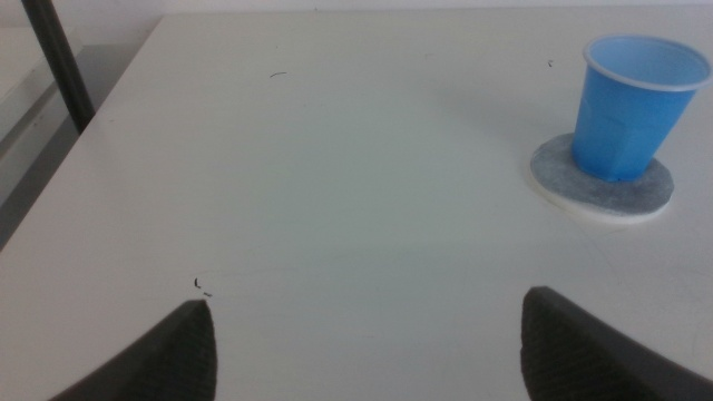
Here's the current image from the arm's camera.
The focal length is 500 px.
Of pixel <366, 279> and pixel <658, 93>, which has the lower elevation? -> pixel <366, 279>
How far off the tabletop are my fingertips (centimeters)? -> 11.2
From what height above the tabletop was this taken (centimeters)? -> 21.1
